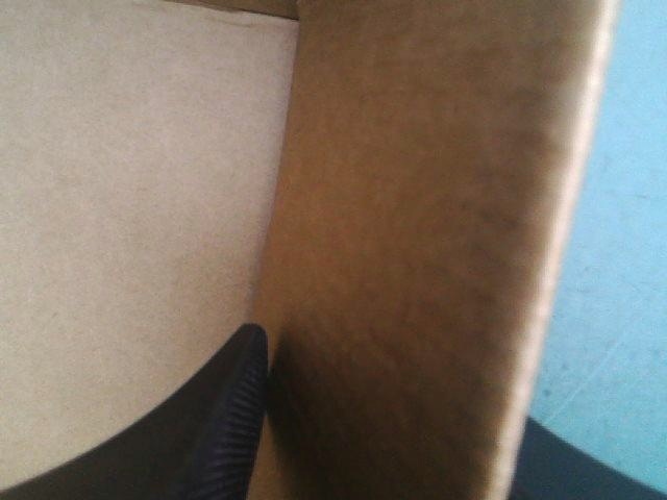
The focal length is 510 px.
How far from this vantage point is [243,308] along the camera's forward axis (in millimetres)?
153

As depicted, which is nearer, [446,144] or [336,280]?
[446,144]

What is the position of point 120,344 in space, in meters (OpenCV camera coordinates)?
(-0.065, 0.036, 0.159)

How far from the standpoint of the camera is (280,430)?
4.53 inches

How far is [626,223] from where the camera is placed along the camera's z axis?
147 millimetres

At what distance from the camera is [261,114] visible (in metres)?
0.14

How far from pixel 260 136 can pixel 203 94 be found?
1.9 centimetres

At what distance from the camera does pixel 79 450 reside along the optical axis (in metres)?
0.16

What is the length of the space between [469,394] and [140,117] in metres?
0.12

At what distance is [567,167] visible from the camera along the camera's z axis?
2.15 inches

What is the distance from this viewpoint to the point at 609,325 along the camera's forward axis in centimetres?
15.1

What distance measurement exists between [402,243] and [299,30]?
0.08m

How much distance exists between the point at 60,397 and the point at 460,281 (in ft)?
0.48

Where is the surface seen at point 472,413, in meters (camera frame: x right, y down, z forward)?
(0.016, 0.022, 0.061)

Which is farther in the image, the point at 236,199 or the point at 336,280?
the point at 236,199

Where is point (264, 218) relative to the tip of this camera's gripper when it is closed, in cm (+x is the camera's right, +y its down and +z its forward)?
(-2.1, -3.4, 2.6)

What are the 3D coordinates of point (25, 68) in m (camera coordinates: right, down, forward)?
(-0.086, -0.044, 0.146)

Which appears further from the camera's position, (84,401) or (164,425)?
(84,401)

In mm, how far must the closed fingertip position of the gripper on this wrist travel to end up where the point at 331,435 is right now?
31

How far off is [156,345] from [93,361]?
2.1 centimetres

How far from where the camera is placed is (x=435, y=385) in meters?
0.07

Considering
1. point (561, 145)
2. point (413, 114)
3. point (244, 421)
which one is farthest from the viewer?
point (244, 421)

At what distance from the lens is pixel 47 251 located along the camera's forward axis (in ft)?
0.51

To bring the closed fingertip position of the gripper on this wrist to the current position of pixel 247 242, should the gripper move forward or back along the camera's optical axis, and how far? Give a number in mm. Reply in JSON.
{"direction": "forward", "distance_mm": 28}

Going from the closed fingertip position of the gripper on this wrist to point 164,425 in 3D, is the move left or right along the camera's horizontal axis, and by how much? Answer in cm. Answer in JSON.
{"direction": "left", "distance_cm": 2.6}

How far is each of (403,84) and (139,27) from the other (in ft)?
0.32

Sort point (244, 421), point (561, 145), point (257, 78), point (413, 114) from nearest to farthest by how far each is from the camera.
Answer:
point (561, 145)
point (413, 114)
point (244, 421)
point (257, 78)
